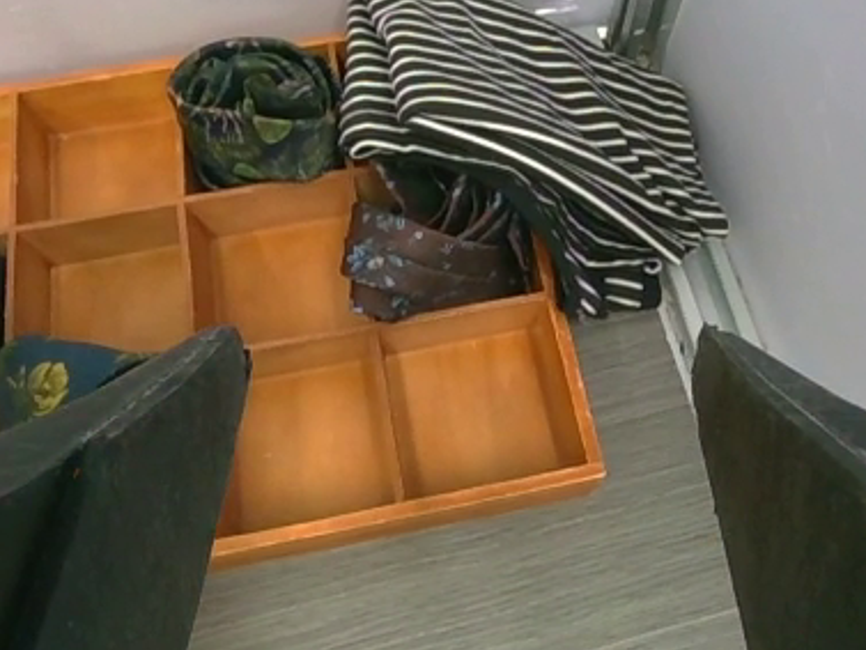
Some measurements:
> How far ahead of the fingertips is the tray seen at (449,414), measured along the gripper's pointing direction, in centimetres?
Roughly 13.7 cm ahead of the tips.
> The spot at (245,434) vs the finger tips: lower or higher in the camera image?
In the camera image, the spot at (245,434) appears lower than the finger tips.
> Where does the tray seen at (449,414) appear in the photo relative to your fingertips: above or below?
In the photo, the tray seen at (449,414) is below the fingertips.
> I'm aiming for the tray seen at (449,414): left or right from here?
Left.
